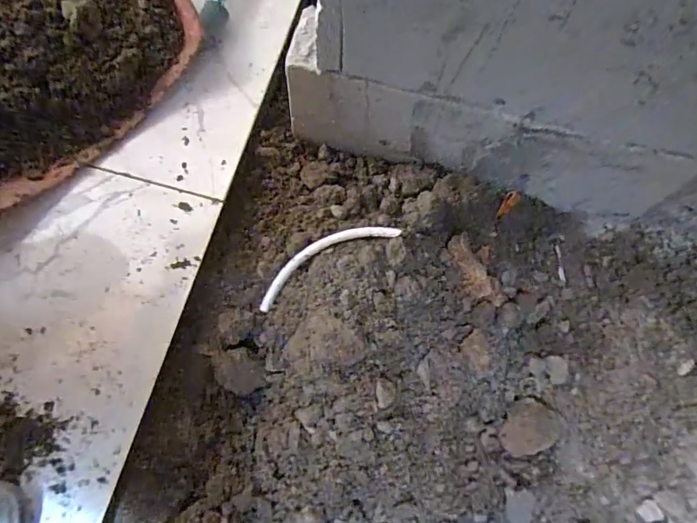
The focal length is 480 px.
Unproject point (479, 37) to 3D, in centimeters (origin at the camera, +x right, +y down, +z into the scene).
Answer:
(10.5, -18.1, 39.2)

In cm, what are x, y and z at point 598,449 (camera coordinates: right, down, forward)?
(27.6, 20.8, 55.1)

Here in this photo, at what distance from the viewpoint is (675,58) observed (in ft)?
1.158

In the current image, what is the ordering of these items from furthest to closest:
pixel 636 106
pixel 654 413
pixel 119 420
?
pixel 654 413, pixel 119 420, pixel 636 106

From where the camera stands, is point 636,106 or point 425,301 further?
point 425,301

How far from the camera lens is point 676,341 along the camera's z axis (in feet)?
1.819

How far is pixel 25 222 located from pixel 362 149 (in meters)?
0.396

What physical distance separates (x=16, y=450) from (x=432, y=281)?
45.2cm

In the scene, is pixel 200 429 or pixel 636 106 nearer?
pixel 636 106

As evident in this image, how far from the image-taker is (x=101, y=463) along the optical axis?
18.22 inches

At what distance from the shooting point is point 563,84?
1.324 feet

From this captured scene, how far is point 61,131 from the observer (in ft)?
1.762

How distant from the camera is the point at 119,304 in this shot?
50.6 centimetres

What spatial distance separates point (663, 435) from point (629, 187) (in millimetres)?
267

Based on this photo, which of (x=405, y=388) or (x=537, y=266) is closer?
(x=405, y=388)

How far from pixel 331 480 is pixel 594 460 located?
1.014ft

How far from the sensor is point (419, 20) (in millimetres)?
388

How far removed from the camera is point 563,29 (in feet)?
1.175

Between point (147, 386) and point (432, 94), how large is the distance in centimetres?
40.8

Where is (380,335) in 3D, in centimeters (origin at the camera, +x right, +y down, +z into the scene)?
(2.9, 7.0, 45.4)

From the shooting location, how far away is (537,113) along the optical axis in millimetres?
444

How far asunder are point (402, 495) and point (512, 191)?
1.183 feet

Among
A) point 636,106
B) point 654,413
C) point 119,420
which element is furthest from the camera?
point 654,413
